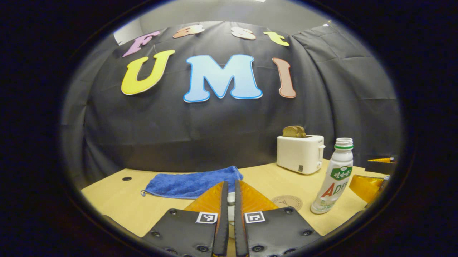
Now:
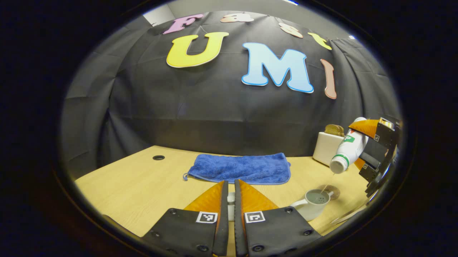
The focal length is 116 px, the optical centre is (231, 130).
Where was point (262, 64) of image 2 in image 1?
[204, 78]
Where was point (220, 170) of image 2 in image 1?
[168, 187]
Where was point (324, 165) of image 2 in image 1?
[289, 170]
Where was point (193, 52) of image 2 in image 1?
[142, 76]
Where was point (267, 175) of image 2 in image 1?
hidden
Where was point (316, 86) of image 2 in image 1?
[268, 88]
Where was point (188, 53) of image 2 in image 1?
[138, 78]
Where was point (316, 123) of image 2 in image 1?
[273, 127]
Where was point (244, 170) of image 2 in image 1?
[190, 186]
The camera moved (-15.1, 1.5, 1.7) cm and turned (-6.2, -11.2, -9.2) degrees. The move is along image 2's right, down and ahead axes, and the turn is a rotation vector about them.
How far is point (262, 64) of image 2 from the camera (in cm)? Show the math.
Same point in image 1: (204, 78)
Lens distortion: too large to triangulate
Estimated depth ≈ 51.3 cm
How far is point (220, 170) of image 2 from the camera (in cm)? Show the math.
Same point in image 1: (168, 187)
Lens distortion: too large to triangulate
Estimated depth ≈ 37.2 cm
